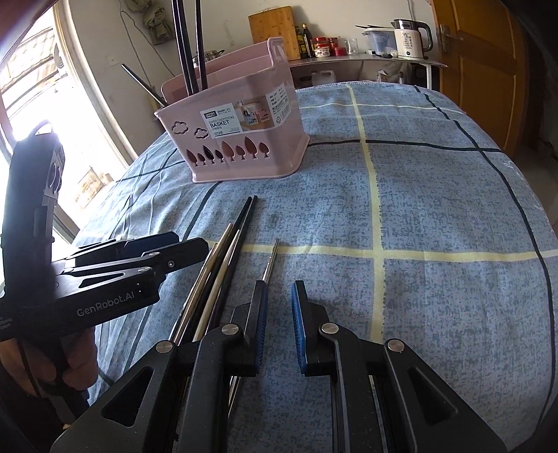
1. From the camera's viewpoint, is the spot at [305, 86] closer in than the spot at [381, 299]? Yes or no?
no
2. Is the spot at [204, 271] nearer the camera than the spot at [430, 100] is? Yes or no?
yes
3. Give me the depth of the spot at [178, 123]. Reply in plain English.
The distance from the camera to the spot at [178, 123] comes out to 0.19 metres.
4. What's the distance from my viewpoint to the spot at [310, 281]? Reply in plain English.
Seen from the camera, the spot at [310, 281] lies at a depth of 0.13 metres.
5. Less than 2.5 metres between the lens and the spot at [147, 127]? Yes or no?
yes
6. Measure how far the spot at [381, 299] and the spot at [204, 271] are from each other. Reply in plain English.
The direct distance between the spot at [381, 299] and the spot at [204, 271] works out to 0.12 metres.
